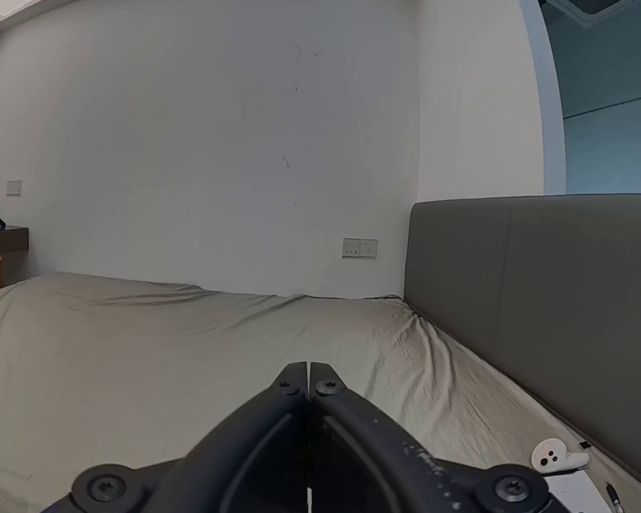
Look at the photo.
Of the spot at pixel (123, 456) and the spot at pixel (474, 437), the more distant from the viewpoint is the spot at pixel (474, 437).
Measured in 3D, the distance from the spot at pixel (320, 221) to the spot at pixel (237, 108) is 70.7 centimetres.
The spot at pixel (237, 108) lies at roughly 129.1 centimetres from the camera.
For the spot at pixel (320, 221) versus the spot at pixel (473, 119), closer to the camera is the spot at pixel (473, 119).
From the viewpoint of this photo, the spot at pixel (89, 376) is 52.5 centimetres away.
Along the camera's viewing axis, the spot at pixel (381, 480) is 5.3 centimetres out.
